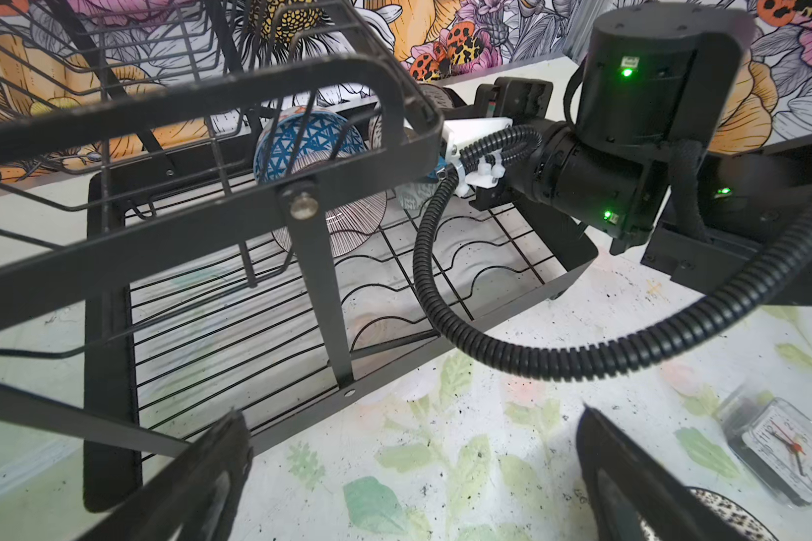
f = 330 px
Q: gripper to the small clock at (788, 450) move?? left right up down fwd back
A: Right by 31.4 centimetres; down by 18.3 centimetres; forward by 11.0 centimetres
Q: How far are the tips of the gripper jaws from the dish rack at (222, 322)?
A: 28.7 centimetres
